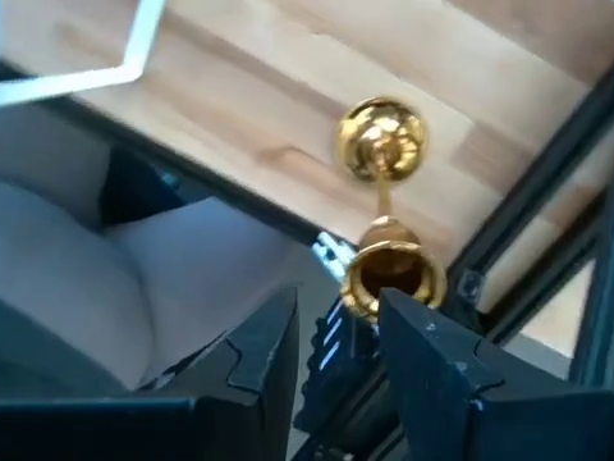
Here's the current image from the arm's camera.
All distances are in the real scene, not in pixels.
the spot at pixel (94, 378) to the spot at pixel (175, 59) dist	46.7 cm
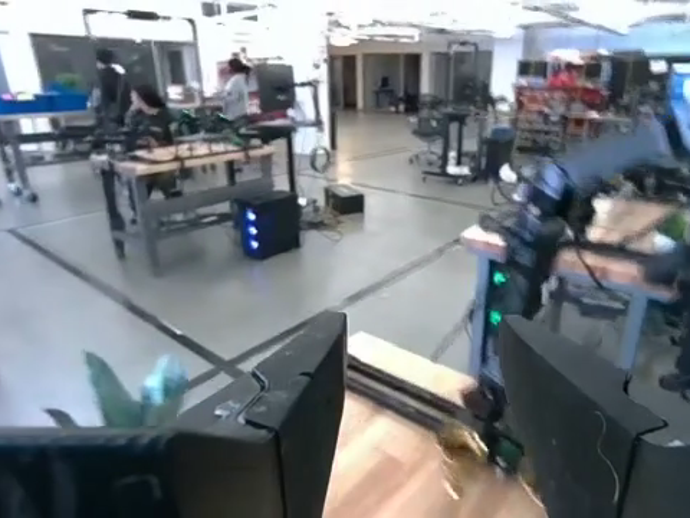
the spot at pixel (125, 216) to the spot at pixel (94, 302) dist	129.2 cm
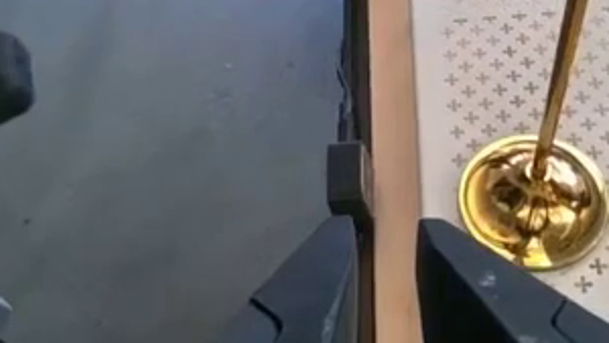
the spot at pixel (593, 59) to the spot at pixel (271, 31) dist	137.3 cm
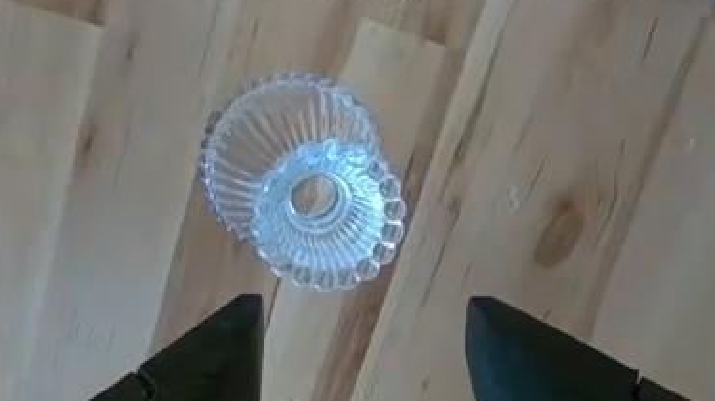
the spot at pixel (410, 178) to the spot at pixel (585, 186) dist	7.7 cm
